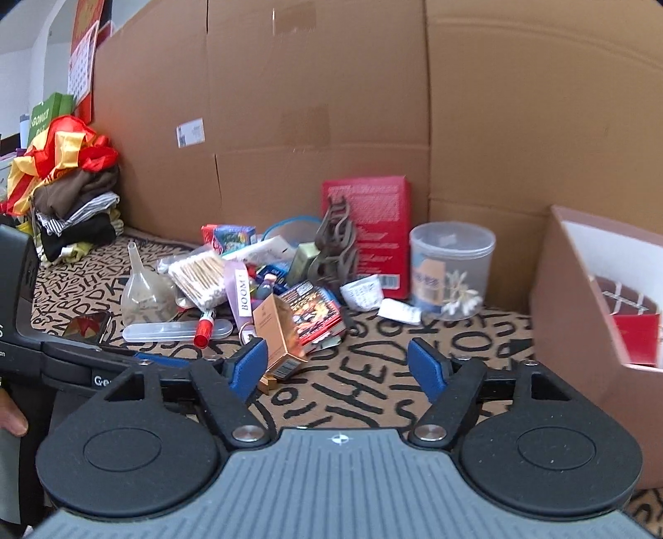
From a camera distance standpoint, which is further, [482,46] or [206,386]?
[482,46]

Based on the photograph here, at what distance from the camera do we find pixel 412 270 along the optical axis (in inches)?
12.84

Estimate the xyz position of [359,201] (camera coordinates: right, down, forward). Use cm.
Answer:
(2.2, -7.5, 34.6)

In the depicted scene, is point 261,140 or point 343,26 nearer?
point 343,26

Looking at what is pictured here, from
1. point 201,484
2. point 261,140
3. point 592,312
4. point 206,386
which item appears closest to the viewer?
point 201,484

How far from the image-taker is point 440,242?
30.9 centimetres

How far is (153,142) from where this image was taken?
51.1cm

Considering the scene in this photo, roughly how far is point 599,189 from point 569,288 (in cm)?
17.1

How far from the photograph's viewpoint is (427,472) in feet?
0.15

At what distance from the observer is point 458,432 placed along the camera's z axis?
0.185 feet

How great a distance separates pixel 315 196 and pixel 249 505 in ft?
1.32

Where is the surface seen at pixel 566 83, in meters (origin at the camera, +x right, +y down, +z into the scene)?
(0.240, -0.196, 0.219)

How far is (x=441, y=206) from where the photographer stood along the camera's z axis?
35.2cm

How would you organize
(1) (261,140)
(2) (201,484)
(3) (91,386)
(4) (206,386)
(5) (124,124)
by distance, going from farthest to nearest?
(5) (124,124), (1) (261,140), (3) (91,386), (4) (206,386), (2) (201,484)

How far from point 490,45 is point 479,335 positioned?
31.3cm

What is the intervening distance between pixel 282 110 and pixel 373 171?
0.15 meters

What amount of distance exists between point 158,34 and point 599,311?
738mm

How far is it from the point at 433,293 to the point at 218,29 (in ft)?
1.63

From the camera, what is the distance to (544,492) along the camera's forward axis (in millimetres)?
33

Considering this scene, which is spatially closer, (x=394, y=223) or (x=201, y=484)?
(x=201, y=484)

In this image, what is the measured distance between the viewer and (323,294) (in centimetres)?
32.2

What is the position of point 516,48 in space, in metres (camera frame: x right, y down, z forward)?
(0.188, -0.235, 0.229)

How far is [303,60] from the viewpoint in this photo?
0.34 metres
